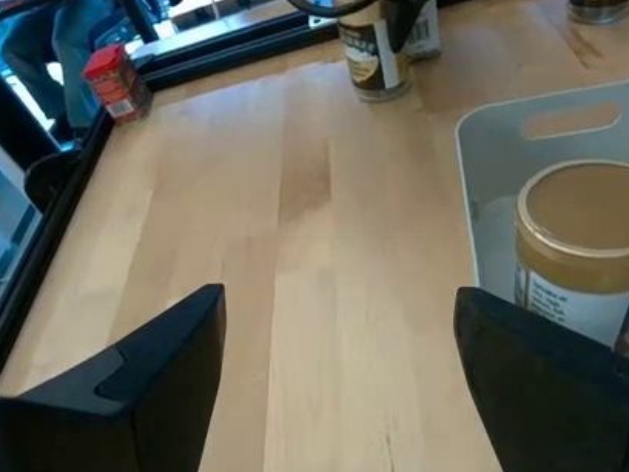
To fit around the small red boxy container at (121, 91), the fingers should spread 54 mm.
